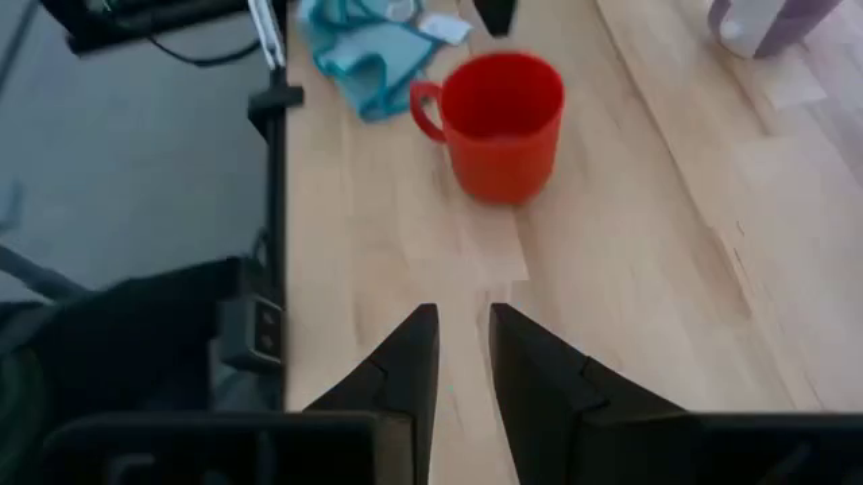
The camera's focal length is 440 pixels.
the purple-grey mug near x=757, y=26 left-right offset = Right: 0.254 m.
the red mug near x=499, y=99 left-right offset = Right: 0.045 m.
the red mug near x=499, y=99 above/below tool axis (wrist cam) = Up: 0.043 m.
TCP vertical move in camera frame for the purple-grey mug near x=757, y=26 = Up.
